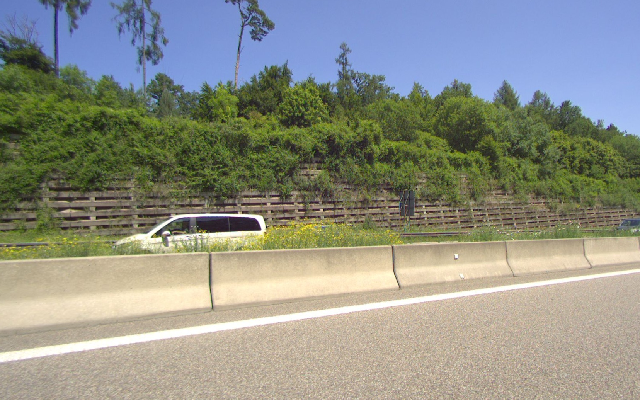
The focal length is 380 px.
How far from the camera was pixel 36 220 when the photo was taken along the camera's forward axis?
23121 millimetres

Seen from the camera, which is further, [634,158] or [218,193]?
[634,158]

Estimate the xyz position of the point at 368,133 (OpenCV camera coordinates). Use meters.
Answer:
(4.71, -6.12, 36.30)

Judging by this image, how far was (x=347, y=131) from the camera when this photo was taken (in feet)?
115

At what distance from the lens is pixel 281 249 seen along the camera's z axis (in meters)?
6.38

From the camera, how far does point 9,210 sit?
2283cm

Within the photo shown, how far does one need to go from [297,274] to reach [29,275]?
357cm

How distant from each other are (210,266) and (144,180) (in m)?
23.4

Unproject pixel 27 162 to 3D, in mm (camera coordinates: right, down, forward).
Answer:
(-17718, -2161, 23752)

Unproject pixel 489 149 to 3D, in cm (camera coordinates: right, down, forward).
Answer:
(2056, -589, 4573)

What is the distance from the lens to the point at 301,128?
34037 millimetres

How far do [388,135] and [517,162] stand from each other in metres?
18.4

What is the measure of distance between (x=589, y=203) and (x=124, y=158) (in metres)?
60.1

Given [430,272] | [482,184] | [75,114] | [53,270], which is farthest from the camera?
[482,184]

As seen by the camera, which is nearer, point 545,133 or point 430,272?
point 430,272

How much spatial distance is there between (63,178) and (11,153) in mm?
3015

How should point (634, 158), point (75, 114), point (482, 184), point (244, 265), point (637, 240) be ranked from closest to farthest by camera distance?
point (244, 265)
point (637, 240)
point (75, 114)
point (482, 184)
point (634, 158)

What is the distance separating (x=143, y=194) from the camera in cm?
2651

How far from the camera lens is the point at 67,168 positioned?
80.3ft

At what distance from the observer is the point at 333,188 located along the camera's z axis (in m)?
33.9

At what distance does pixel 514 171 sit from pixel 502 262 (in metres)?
44.0

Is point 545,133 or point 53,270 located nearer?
point 53,270

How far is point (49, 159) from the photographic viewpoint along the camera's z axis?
24188 mm
